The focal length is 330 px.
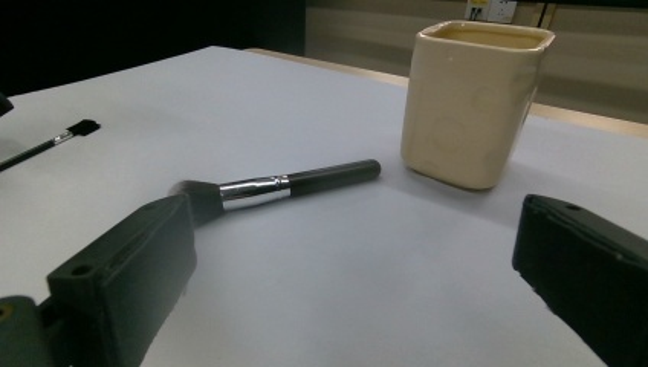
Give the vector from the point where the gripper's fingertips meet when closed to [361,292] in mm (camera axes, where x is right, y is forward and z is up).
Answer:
(13, 74, -55)

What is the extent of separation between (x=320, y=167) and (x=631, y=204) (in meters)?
0.238

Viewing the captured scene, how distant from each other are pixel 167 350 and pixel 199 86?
0.394 m

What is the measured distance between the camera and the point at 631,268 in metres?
0.060

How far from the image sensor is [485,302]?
7.08 inches

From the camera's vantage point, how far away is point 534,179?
0.894ft

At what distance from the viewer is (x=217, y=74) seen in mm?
515

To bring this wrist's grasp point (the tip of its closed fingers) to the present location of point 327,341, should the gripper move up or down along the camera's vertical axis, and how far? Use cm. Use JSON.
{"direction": "down", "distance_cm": 7.2}

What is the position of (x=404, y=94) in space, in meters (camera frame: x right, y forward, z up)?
(0.106, 0.436, 0.117)

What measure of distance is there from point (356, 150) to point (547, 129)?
0.210 m

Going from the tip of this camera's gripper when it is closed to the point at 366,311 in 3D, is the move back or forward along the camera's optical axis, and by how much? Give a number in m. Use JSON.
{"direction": "forward", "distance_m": 0.065}

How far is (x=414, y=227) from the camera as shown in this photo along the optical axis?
229mm

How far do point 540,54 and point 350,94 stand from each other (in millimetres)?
260

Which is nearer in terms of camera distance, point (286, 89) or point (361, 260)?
point (361, 260)

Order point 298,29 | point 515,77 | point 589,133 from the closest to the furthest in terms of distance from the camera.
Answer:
point 515,77 → point 589,133 → point 298,29

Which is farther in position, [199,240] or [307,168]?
[307,168]

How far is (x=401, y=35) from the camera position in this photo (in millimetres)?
1507

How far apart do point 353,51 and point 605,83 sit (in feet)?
3.414

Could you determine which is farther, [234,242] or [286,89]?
[286,89]

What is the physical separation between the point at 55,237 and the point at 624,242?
293mm

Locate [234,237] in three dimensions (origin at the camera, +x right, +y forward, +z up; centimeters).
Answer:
(-6.0, 22.4, -3.7)

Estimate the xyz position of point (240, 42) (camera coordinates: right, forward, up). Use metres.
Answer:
(-0.299, 1.198, 0.509)

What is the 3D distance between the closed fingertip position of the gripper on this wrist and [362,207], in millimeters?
138

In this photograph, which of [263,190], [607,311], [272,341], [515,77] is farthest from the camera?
[263,190]

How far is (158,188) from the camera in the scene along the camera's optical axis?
0.886 feet

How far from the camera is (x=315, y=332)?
0.168 metres

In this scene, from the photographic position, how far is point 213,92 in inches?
17.66
